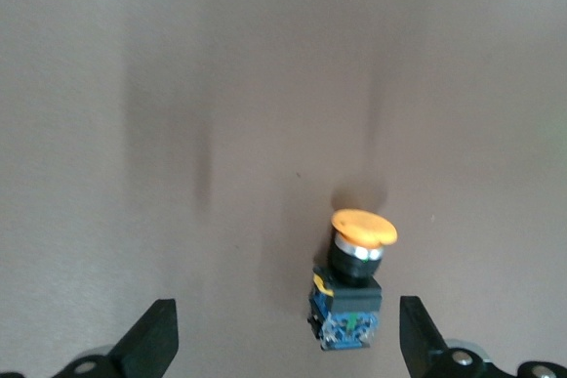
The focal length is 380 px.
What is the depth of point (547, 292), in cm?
31.9
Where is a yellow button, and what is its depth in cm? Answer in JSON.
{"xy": [362, 228], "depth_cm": 21.6}
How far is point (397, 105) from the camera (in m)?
0.238
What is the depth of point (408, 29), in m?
0.232
